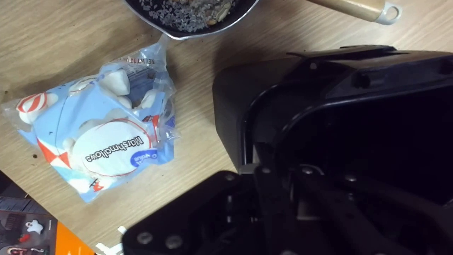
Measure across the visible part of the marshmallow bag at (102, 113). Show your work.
Actual size ≈ 13.0 cm
Opposite edges: (86, 76), (130, 179)
Size in pixels = sqrt((130 - 86)^2 + (179 - 76)^2) = 112 px
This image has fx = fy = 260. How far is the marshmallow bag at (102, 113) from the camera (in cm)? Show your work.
Depth = focal length * actual size / size in pixels = 260 * 13.0 / 112 = 30.2 cm
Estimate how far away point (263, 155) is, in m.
0.150
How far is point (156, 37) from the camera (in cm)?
32.4
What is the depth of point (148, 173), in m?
0.389
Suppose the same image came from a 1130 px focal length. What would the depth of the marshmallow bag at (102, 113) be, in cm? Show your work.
Depth = focal length * actual size / size in pixels = 1130 * 13.0 / 112 = 131.2 cm
